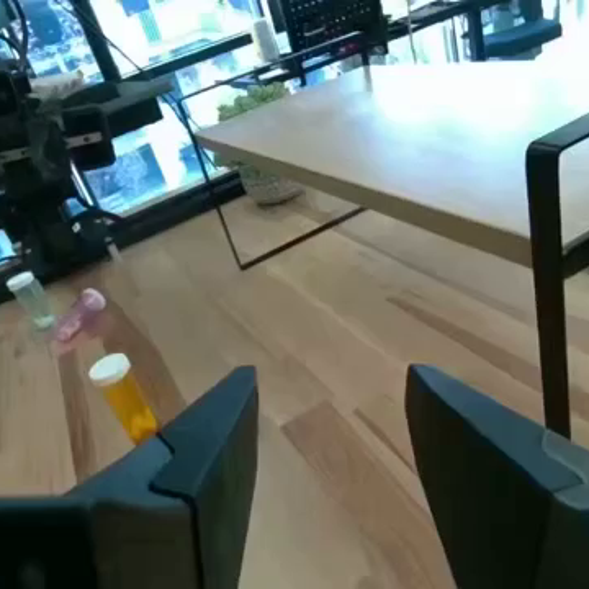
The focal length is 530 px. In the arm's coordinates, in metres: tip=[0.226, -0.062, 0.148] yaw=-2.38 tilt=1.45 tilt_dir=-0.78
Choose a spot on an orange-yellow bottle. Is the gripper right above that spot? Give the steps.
Orange-yellow bottle: pixel (110, 373)
Spot straight below the gripper: below the image
Gap right in the image: about -0.161 m
Gap up in the image: about 0.192 m
Image right, in the arm's axes = (cos(yaw), sin(yaw)) = (cos(-2.38), sin(-2.38)) = (-0.724, -0.690)
Image up, in the arm's axes = (-sin(yaw), cos(yaw)) = (0.690, -0.724)
Move = gap right * image right + gap up * image up = -0.161 * (-0.724, -0.690) + 0.192 * (0.690, -0.724) = (0.249, -0.028) m
New position = tip + move = (0.226, -0.062) + (0.249, -0.028) = (0.475, -0.090) m
Length of the move = sqrt(0.249^2 + (-0.028)^2) = 0.251 m
Lined up (within 0.02 m)? 0.251 >= 0.02, so no
